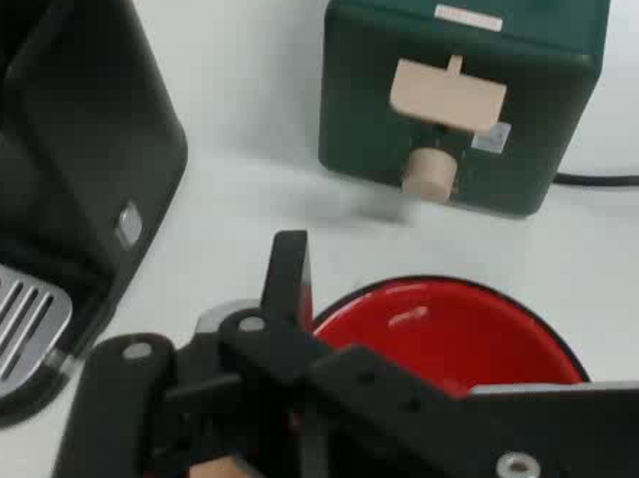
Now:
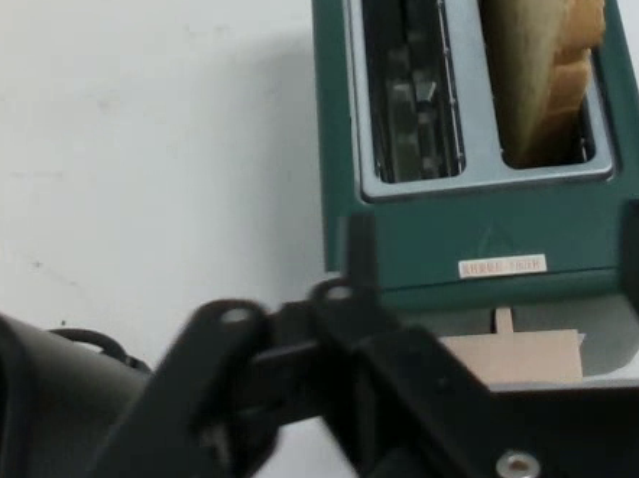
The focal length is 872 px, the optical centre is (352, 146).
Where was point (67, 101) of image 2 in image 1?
out of view
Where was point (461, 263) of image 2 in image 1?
[439, 6]
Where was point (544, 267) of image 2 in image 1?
[498, 29]
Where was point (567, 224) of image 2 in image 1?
[527, 7]
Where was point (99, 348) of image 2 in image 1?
hidden
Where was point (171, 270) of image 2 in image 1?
[193, 34]
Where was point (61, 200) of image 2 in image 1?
out of view
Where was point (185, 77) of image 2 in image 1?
out of view
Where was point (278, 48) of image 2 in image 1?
out of view
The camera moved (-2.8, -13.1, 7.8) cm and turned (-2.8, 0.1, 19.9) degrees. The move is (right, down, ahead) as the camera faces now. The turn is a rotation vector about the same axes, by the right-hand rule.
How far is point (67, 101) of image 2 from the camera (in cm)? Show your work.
Match in image 1: out of view, so can't triangulate
Depth by eye ≈ 55.5 cm
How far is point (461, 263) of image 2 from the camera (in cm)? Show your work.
Match in image 1: (439, 6)
Lens distortion: small
Corrected for the turn = (439, 6) rotated by (2.8, -0.1, -19.9) degrees = (378, -59)
Shift in y = -59 - 263 = -322 px
Pixels from centre = -59 - 146 = -205 px
Depth = (focal length * move down - pixels from centre * move ahead) / shift = (872 * (-13.1) - (-205) * 7.8) / (-322) = (-11423.2 - (-1599)) / (-322) = -9824.2 / (-322) = 30.5 cm
